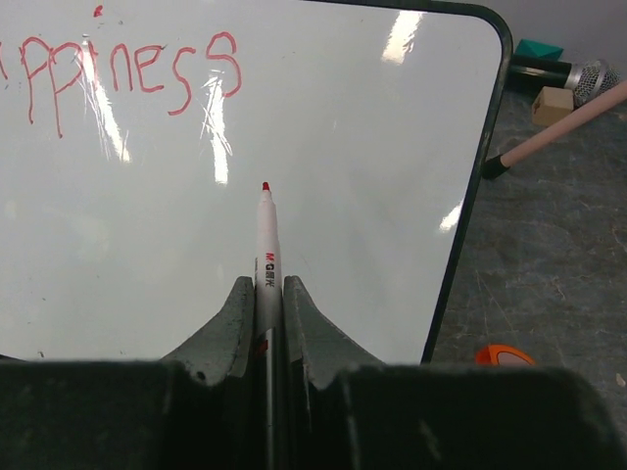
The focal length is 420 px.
Input: Find the distance between the point at (303, 295) and the point at (566, 285). Use centimeters. Answer in a sentence.
Output: The real-world distance between the point at (303, 295) and the point at (566, 285) is approximately 36.7 cm.
Input: Find the distance between the point at (50, 84) and the point at (46, 137). Use centimeters. Answer in a sentence.
Output: The real-world distance between the point at (50, 84) and the point at (46, 137) is approximately 3.6 cm.
Input: Find the distance between the point at (436, 319) and the point at (3, 187). Use centimeters. Answer in a sentence.
Output: The real-world distance between the point at (436, 319) and the point at (3, 187) is approximately 32.0 cm.
